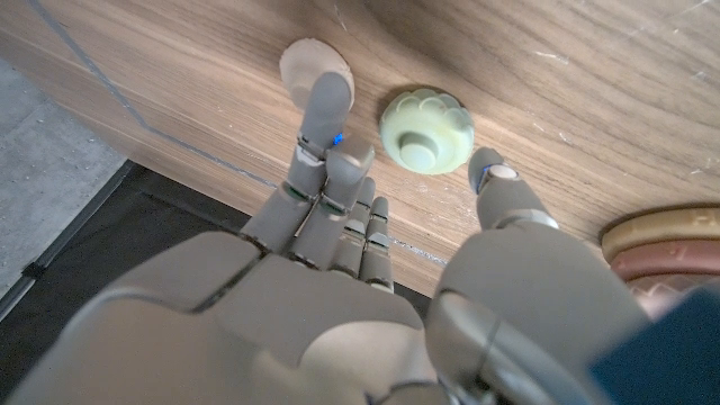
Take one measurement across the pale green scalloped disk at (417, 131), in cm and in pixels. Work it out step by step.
Physical size ≈ 5.9 cm
Edges: (379, 131), (474, 131)
Apparent size = 474 − 379 = 95 px
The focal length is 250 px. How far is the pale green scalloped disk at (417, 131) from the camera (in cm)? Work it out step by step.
Depth = focal length × physical size ÷ apparent size = 250 × 5.9 ÷ 95 = 15.5 cm
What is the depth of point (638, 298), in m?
0.159
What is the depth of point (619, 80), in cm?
11.4
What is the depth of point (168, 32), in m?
0.195
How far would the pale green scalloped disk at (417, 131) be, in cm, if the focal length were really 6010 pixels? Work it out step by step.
Depth = focal length × physical size ÷ apparent size = 6010 × 5.9 ÷ 95 = 373.3 cm
